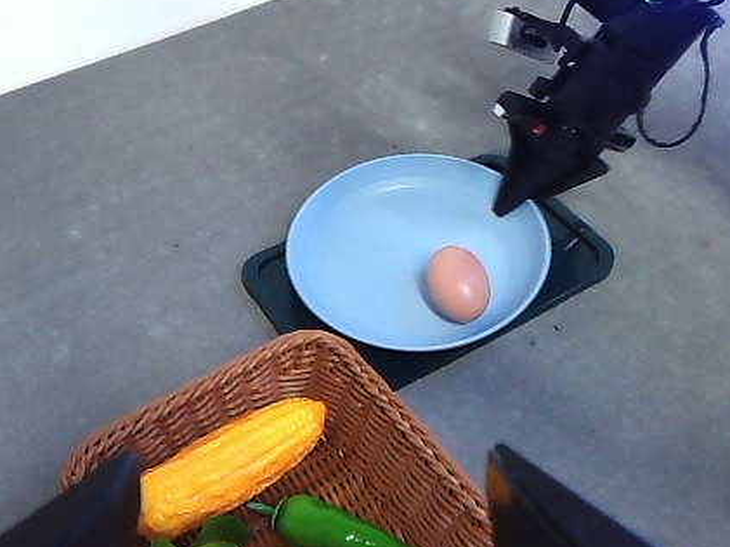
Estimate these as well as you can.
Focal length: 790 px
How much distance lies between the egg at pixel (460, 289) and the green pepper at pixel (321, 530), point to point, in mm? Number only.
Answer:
221
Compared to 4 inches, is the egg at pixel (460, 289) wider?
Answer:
nope
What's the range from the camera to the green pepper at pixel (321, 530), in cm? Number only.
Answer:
45.1
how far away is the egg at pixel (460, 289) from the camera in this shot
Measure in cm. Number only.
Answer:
59.1
